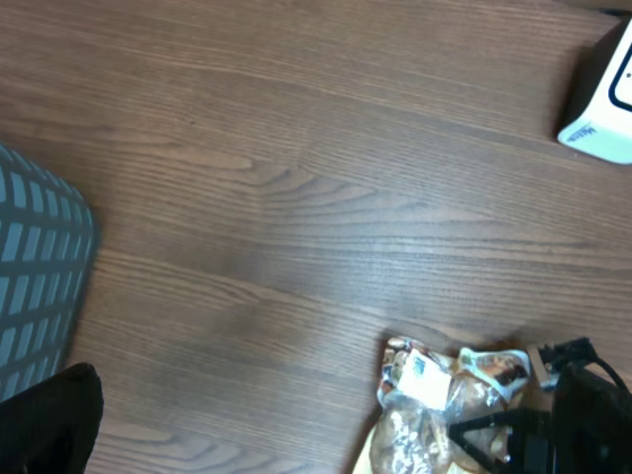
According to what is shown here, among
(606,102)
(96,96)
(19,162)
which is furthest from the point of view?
(96,96)

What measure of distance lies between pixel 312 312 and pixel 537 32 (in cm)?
39.2

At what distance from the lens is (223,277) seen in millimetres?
434

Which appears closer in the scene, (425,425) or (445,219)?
(425,425)

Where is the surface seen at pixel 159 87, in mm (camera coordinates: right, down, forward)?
(-163, -156, 447)

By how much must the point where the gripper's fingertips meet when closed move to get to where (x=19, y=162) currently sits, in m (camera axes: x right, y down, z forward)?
(-0.197, -0.083, 0.189)

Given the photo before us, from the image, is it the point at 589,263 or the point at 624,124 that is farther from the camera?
the point at 589,263

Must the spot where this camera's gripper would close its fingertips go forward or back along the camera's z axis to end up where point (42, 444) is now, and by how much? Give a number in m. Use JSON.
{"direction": "back", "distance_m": 0.019}

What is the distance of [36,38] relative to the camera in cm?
44.7

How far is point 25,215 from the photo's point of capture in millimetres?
274

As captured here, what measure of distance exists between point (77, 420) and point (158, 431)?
0.385 m

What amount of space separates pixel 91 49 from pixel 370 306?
396 mm

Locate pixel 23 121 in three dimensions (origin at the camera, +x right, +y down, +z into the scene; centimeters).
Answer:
(-30.1, -11.9, 44.0)

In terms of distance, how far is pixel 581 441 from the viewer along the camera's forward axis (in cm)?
7.7

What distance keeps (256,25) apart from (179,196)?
200mm

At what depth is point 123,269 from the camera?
432 mm

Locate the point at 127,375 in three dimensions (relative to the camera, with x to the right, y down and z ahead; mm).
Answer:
(-188, 138, 425)

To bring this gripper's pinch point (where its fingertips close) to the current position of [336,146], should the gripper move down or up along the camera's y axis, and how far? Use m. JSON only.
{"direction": "up", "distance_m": 0.128}

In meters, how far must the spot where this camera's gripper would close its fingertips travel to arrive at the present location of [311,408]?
0.360

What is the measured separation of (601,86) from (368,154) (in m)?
0.225

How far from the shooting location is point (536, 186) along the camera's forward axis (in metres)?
0.452

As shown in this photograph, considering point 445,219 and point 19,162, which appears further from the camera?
point 445,219

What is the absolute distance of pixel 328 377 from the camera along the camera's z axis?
430 millimetres

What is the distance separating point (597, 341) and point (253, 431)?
14.47 inches

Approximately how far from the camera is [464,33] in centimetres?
46.2

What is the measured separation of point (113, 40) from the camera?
45.0cm

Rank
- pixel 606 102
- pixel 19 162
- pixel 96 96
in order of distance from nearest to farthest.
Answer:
1. pixel 19 162
2. pixel 606 102
3. pixel 96 96
